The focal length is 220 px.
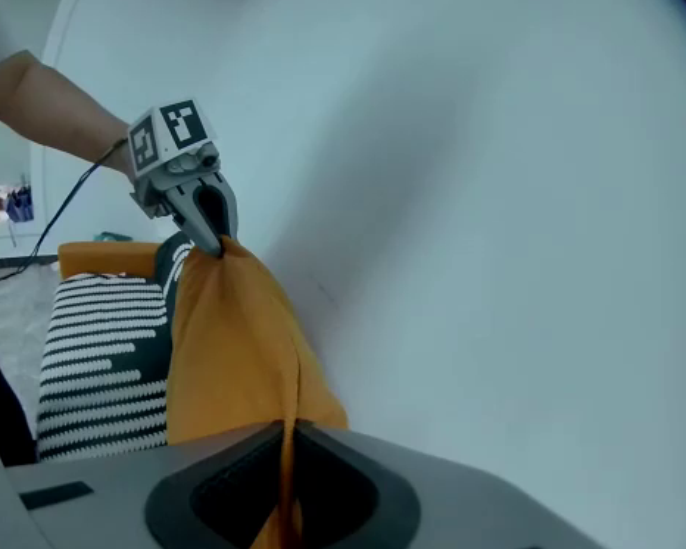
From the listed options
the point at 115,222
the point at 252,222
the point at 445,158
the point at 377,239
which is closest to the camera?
the point at 445,158

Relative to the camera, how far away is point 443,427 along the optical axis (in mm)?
246

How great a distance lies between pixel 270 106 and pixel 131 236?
1.591 metres

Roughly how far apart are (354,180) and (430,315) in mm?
233

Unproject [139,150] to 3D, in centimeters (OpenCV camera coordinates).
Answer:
(-21.3, -15.0, 17.1)

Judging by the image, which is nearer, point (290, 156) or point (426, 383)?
point (426, 383)

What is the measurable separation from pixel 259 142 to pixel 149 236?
1501 millimetres

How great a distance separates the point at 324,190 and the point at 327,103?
183mm

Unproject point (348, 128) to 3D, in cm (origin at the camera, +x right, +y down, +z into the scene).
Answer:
(1.7, -25.0, 36.2)

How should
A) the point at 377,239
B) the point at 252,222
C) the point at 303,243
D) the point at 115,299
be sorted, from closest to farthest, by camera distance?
1. the point at 377,239
2. the point at 303,243
3. the point at 252,222
4. the point at 115,299

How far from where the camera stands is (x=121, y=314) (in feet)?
2.176

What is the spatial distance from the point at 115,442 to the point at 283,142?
3.162 feet

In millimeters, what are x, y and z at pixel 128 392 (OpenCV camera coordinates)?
(-712, 384, 466)

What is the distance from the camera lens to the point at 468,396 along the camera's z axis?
0.235 m

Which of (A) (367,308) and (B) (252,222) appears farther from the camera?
(B) (252,222)

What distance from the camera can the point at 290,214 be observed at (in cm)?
45.5

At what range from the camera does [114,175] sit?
98.3 centimetres

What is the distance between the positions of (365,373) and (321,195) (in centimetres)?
31.3

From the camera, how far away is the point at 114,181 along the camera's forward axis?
3.283 ft

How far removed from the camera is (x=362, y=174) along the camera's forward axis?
345mm

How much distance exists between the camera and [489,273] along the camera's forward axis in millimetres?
236

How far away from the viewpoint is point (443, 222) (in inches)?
10.63
